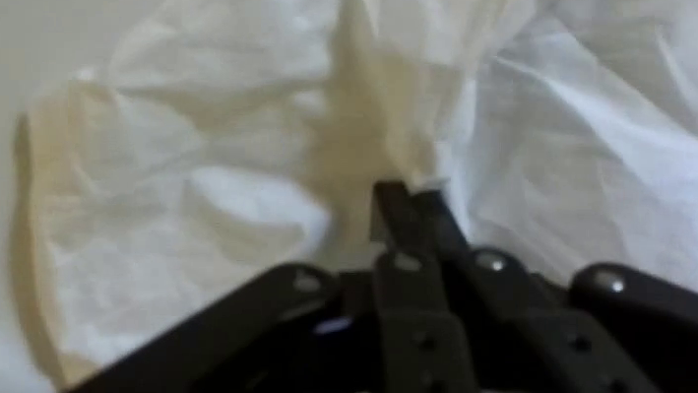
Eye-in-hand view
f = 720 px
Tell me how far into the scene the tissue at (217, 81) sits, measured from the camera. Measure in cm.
About 15.7 cm from the camera.

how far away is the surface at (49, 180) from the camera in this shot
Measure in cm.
About 16.0 cm from the camera.

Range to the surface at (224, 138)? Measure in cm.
Depth: 16.6 cm.

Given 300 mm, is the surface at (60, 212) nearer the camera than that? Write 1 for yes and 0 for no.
1

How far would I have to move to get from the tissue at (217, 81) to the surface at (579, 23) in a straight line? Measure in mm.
Somewhere around 84 mm.

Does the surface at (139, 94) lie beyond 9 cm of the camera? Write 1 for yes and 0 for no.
1

